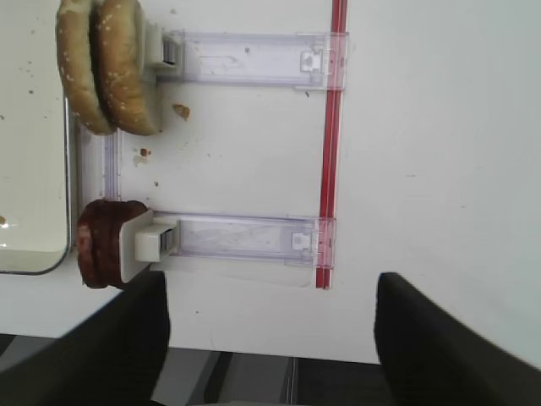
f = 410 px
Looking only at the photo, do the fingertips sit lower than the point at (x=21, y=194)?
yes
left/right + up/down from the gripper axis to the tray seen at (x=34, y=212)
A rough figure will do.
18 cm to the left, 6 cm down
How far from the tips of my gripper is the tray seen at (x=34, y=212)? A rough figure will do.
27 cm
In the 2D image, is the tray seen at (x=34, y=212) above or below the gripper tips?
above
